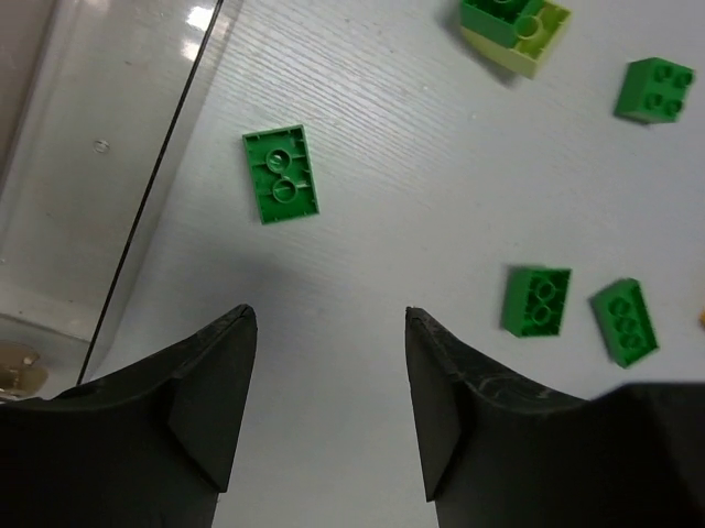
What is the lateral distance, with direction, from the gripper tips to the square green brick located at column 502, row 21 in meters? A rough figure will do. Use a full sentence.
Seen from the wrist camera, the square green brick located at column 502, row 21 is offset from the fingertips by 0.08 meters to the right.
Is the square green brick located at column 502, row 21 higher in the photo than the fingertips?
Yes.
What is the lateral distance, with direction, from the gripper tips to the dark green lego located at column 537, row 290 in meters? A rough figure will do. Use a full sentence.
Seen from the wrist camera, the dark green lego located at column 537, row 290 is offset from the fingertips by 0.13 meters to the right.
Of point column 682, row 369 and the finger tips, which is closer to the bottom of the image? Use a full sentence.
Point column 682, row 369 is nearer the bottom of the image than the finger tips.
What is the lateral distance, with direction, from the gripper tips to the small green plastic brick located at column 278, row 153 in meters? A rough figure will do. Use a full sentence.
Seen from the wrist camera, the small green plastic brick located at column 278, row 153 is offset from the fingertips by 0.03 meters to the left.
